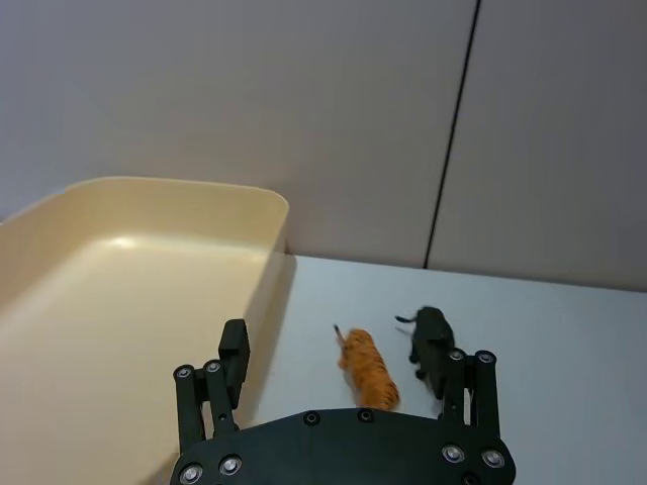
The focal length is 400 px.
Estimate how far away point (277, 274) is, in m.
0.41
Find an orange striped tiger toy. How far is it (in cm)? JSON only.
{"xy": [360, 359], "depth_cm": 28.2}
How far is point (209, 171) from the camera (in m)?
0.46
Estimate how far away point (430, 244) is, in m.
0.48
